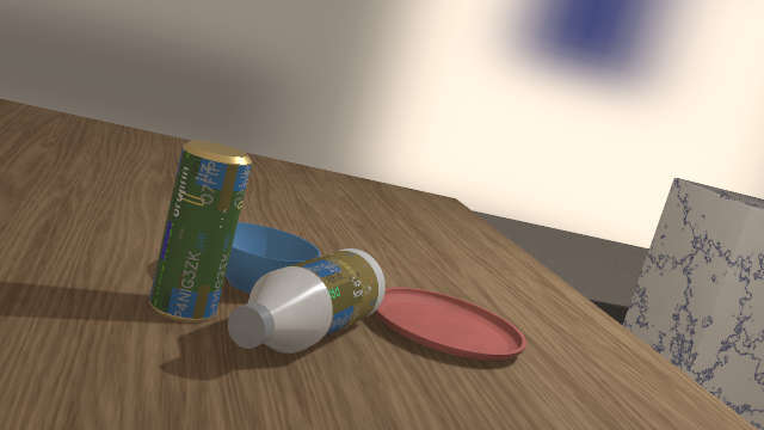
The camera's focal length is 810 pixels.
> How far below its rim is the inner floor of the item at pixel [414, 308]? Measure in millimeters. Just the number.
10
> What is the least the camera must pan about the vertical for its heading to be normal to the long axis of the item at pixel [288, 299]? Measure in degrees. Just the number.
67
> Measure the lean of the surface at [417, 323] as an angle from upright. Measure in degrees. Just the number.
89
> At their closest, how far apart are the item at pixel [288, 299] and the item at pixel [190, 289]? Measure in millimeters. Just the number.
28
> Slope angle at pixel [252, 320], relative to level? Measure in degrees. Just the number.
90
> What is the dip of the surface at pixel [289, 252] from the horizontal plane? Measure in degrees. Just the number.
62
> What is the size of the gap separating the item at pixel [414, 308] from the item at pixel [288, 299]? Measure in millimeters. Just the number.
8
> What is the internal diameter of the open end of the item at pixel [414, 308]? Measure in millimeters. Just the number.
143
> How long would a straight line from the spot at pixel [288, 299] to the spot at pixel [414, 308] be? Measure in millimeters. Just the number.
236
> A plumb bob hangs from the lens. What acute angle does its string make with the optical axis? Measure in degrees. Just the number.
78
